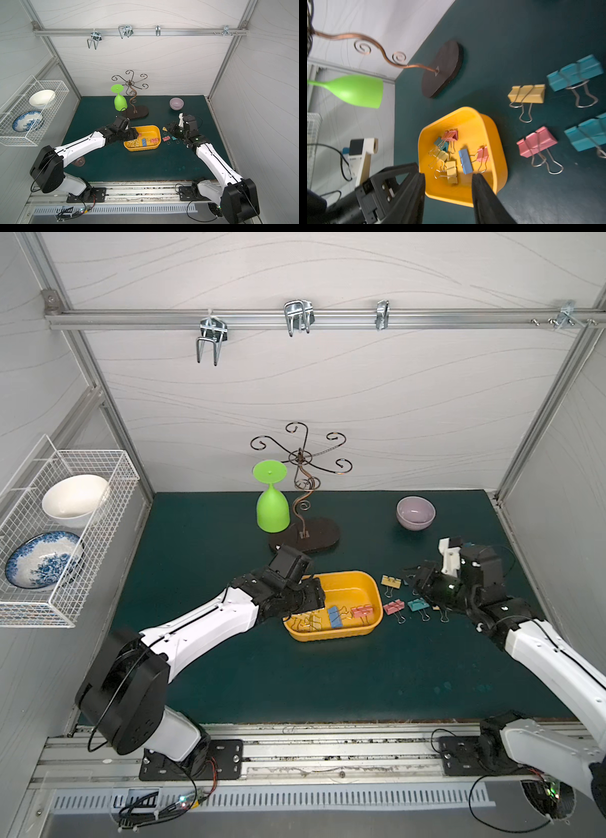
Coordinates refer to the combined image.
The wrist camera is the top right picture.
What is the separation between the fingertips and the box near [495, 135]? Use centimeters. 17.7
